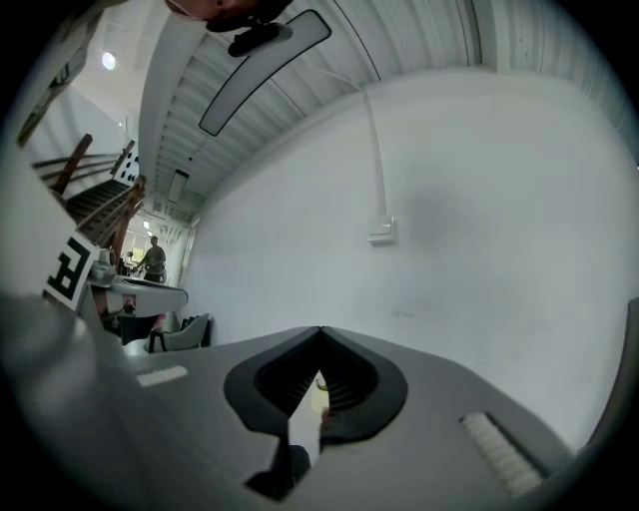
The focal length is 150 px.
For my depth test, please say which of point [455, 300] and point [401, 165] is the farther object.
That's point [401, 165].
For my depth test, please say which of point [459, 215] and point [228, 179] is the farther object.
That's point [228, 179].
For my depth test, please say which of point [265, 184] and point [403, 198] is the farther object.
That's point [265, 184].
